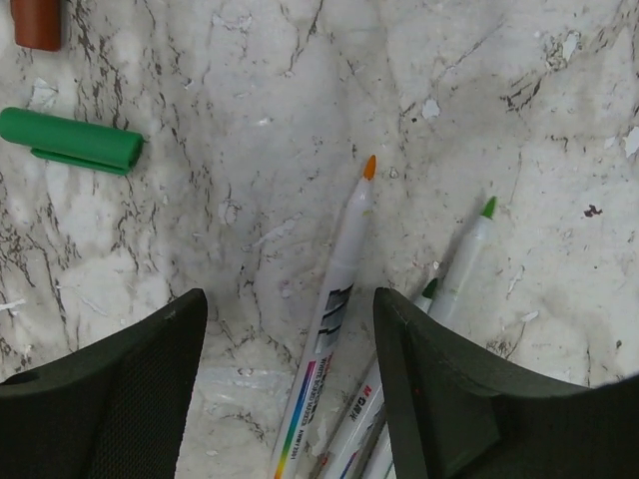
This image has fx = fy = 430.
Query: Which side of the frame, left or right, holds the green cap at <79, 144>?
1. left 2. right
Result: 1
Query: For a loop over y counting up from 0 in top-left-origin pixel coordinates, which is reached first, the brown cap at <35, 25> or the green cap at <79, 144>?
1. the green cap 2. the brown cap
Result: 2
